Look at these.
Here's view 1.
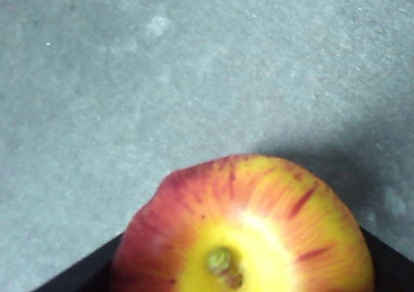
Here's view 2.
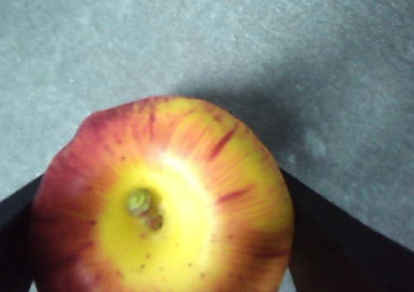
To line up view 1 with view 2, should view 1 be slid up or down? up
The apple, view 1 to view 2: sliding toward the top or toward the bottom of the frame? toward the top
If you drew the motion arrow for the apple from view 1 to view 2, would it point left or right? left
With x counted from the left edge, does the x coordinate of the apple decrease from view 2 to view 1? no
